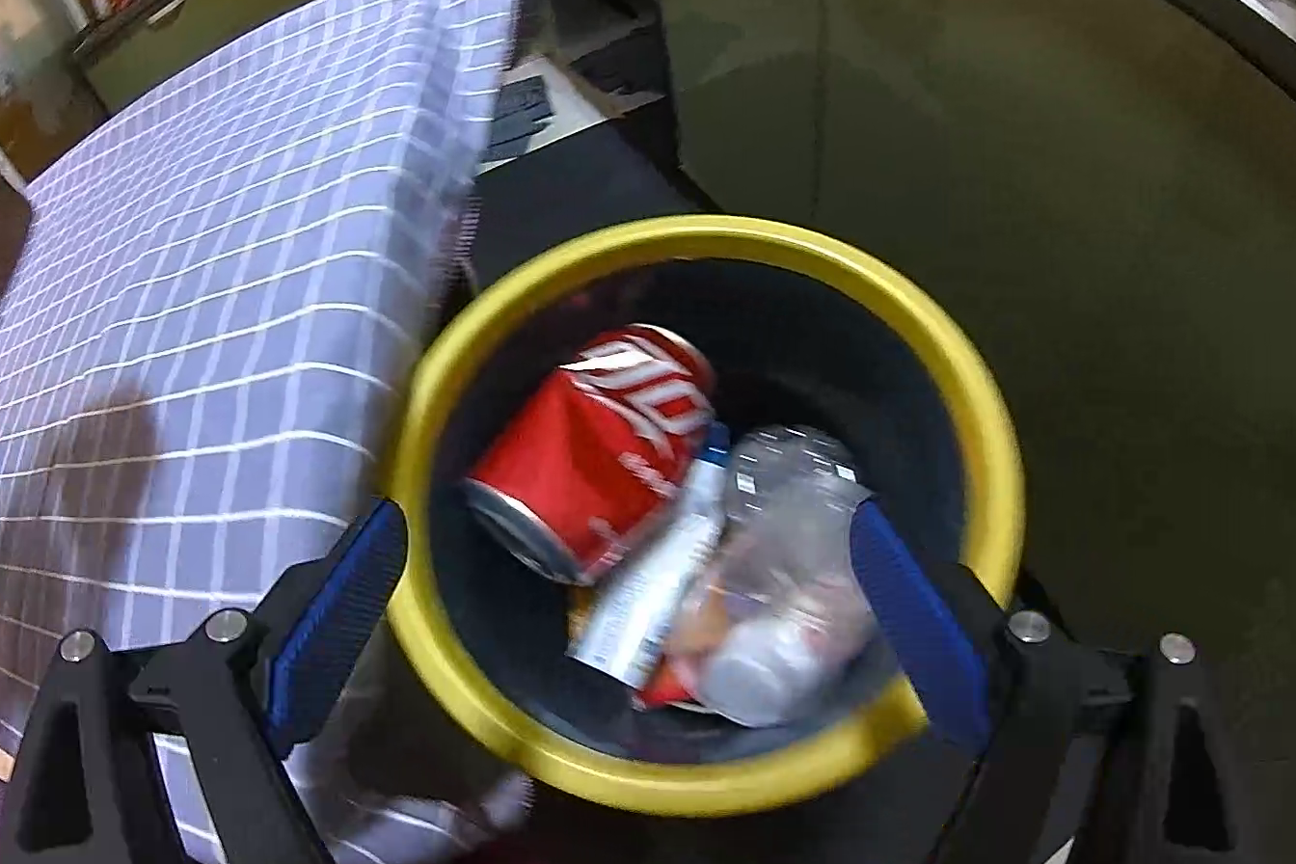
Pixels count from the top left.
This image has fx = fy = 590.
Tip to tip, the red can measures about 12.4 cm.
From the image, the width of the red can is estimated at 7.6 cm.
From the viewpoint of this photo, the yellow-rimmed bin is 17.7 cm away.
